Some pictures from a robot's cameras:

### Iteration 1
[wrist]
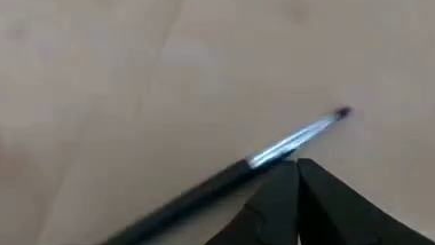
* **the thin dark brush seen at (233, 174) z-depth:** 10.9 centimeters

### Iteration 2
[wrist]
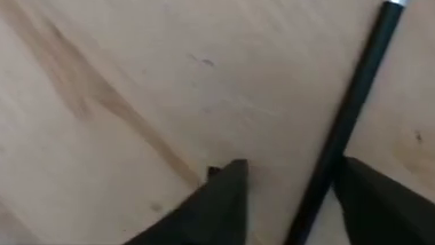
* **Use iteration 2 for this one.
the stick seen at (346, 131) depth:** 8.6 centimeters
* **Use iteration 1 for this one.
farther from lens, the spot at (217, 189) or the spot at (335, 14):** the spot at (335, 14)
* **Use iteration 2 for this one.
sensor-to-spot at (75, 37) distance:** 8.9 centimeters
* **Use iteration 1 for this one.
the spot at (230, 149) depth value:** 11.2 centimeters
